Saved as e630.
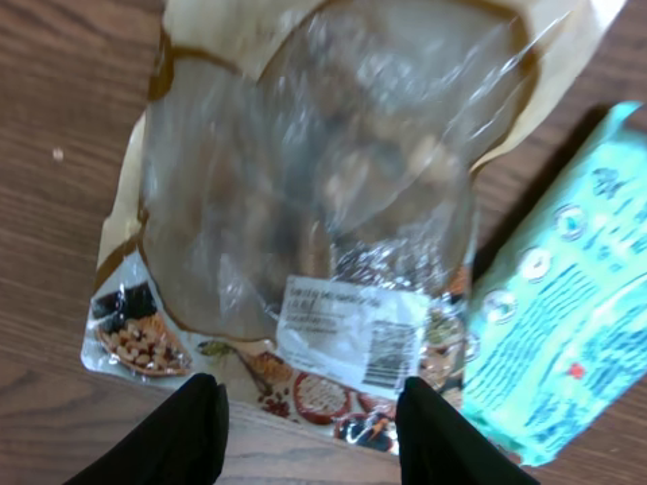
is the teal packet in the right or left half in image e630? Right.
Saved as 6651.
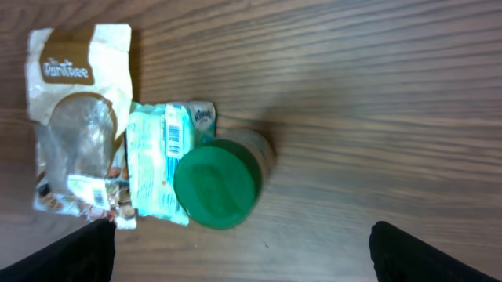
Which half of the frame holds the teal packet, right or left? Left.
